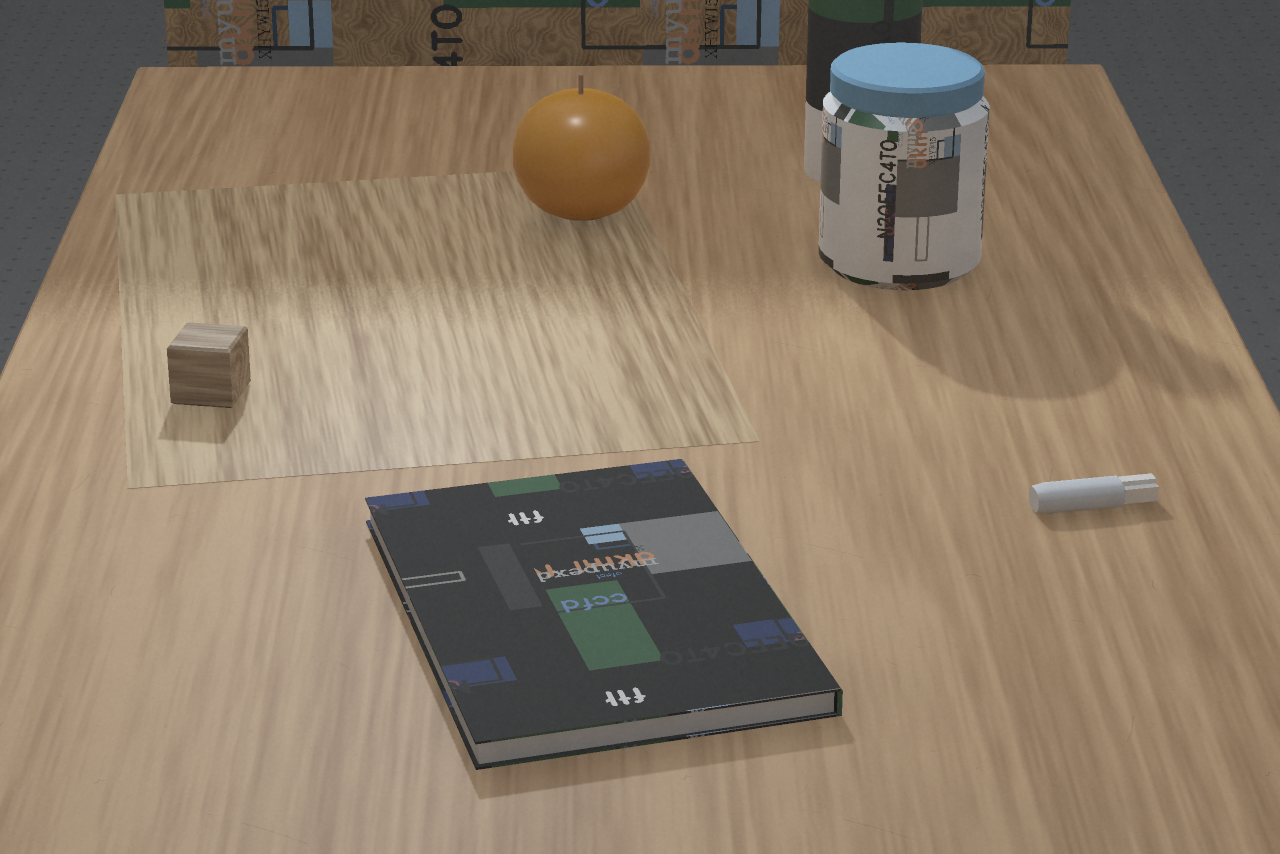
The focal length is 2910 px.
Input: what's the real distance the plug at (1092, 493) to the block at (208, 365)
Output: 0.4 m
Input: what's the real distance the jar at (903, 166) to the book at (594, 614)
Output: 0.4 m
Input: what's the real distance the spot at pixel (363, 255) to the spot at pixel (896, 479)
Output: 0.4 m
